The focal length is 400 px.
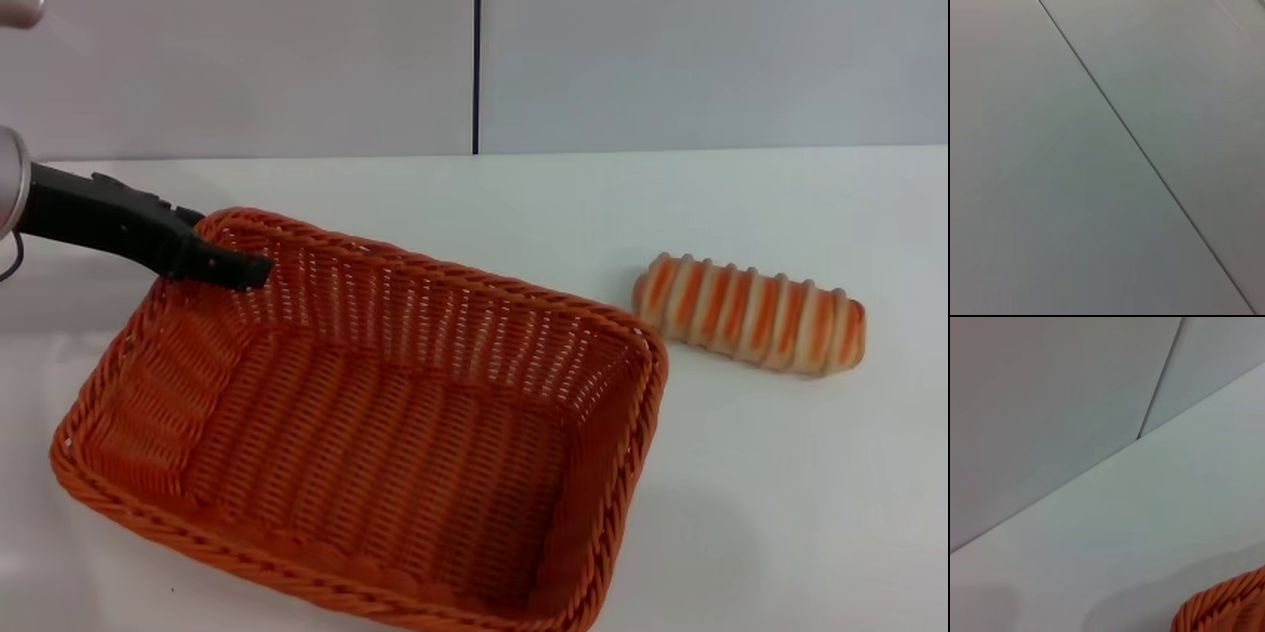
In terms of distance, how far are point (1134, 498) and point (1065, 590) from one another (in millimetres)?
100

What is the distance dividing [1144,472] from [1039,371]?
17.9 centimetres

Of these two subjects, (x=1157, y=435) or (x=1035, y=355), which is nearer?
(x=1035, y=355)

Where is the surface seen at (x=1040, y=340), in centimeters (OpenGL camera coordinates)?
(-3.1, 6.2, -18.6)

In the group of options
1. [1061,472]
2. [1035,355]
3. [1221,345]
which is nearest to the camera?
[1035,355]

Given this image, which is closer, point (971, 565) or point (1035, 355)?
point (1035, 355)

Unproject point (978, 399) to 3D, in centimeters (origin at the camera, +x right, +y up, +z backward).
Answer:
(-6.0, 3.4, -18.5)

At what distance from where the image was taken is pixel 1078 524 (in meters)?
0.313

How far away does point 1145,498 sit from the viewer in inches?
13.46

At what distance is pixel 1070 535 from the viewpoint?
0.306 meters

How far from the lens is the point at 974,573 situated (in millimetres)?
274

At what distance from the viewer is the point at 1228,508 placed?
0.353 metres

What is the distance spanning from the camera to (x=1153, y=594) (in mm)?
292

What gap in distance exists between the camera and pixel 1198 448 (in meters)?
0.391

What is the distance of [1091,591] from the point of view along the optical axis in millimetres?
283

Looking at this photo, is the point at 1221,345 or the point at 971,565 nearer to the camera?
the point at 971,565

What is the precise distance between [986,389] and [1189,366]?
20.5 centimetres

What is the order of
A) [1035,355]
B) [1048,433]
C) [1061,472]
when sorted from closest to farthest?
[1035,355] < [1048,433] < [1061,472]

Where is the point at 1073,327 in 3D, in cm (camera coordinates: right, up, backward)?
(-1.7, 7.2, -19.6)

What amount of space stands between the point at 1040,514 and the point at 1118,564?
2.83 inches

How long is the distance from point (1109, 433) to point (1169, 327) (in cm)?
9.4

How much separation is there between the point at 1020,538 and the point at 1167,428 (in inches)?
7.39

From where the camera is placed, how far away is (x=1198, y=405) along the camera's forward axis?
43.1 centimetres
